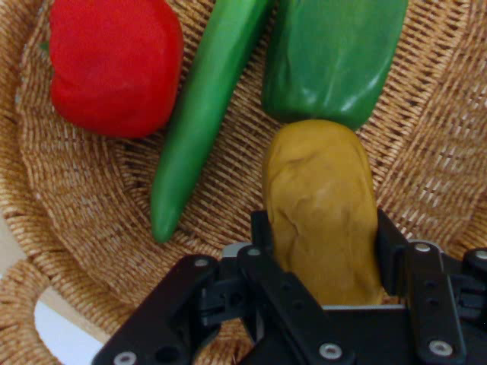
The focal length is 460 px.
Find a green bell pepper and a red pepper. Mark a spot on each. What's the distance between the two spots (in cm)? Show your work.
Green bell pepper: at (331, 54), depth ≈ 23.4 cm
Red pepper: at (115, 65), depth ≈ 21.7 cm
Difference in the image plane ≈ 10.5 cm
Depth difference = 23.4 − 21.7 = 1.7 cm
Straight-line distance = √(difference in the image plane² + depth difference²) = √(10.5² + 1.7²) = 10.6 cm
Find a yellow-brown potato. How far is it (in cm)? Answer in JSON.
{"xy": [323, 214], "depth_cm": 17.4}
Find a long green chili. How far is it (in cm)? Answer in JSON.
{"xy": [199, 115], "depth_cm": 25.9}
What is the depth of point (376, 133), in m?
0.289
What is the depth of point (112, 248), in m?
0.279
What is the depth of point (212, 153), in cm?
29.3
